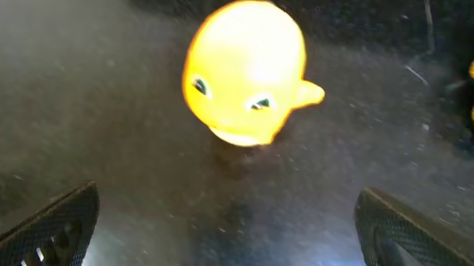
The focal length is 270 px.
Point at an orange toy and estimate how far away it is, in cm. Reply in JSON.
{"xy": [245, 87], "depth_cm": 11.9}
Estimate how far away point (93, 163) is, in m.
0.25
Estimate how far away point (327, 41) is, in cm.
27.2
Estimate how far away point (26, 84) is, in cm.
28.5
